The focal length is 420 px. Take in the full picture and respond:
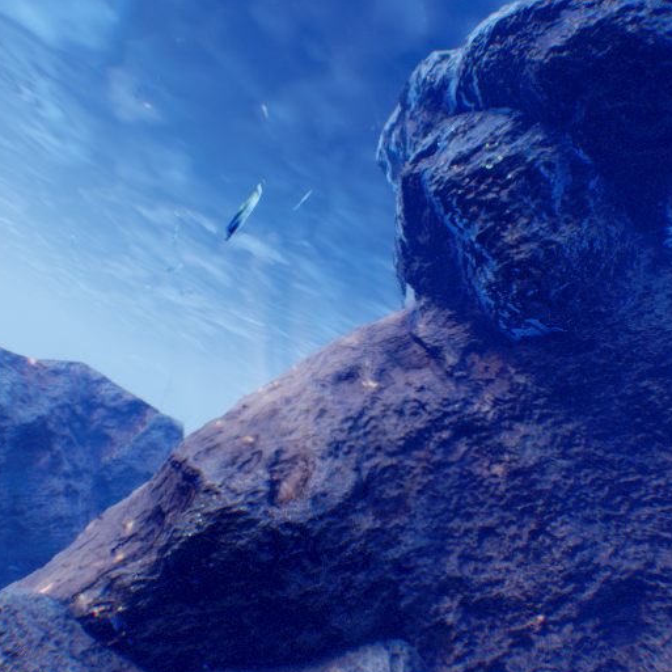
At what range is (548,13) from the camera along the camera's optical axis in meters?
3.75

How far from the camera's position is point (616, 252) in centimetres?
427

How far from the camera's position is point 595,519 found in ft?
14.1

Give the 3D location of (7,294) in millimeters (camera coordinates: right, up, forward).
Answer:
(-47058, 6006, 58112)

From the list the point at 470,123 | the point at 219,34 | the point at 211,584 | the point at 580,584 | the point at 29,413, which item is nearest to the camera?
the point at 211,584

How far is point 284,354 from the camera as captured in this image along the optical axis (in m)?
28.1

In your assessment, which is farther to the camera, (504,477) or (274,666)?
(504,477)

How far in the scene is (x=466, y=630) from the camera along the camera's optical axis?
4014 millimetres

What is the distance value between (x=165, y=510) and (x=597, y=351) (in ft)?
15.3

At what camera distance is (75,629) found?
341cm

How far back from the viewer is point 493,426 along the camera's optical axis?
4645 mm

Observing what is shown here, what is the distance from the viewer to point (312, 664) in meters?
3.62

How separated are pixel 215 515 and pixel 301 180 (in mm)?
10164

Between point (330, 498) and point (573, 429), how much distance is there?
2.66 metres

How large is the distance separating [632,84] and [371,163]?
7238mm

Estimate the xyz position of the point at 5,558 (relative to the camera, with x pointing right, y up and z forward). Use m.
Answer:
(-4.69, -3.16, 5.81)

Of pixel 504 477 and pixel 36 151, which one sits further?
pixel 36 151

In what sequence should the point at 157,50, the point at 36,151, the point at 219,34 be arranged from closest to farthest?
1. the point at 219,34
2. the point at 157,50
3. the point at 36,151

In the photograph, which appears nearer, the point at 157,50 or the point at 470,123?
the point at 470,123

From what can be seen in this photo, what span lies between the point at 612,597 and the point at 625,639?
0.35 metres

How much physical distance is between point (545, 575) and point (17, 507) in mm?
6721

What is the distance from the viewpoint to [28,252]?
3176 cm

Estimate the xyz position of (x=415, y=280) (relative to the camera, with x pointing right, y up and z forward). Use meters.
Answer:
(1.06, 0.74, 5.64)
